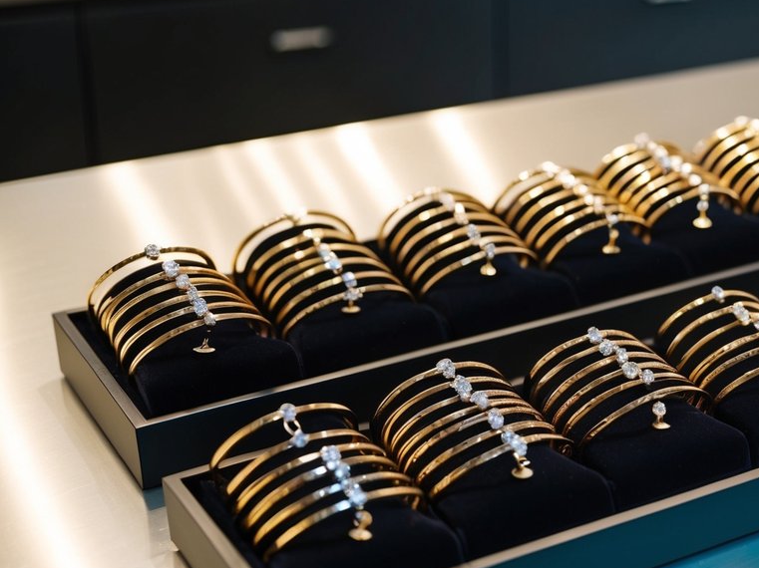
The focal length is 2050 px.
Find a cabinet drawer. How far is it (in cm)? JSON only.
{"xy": [285, 59], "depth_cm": 208.9}
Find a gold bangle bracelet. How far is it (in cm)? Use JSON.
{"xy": [319, 497], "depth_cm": 84.6}
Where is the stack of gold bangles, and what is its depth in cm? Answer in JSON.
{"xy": [307, 478], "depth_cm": 85.3}
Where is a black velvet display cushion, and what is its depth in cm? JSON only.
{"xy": [340, 554], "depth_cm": 83.3}
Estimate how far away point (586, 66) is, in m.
2.35
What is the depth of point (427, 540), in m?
0.84
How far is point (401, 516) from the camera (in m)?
0.85
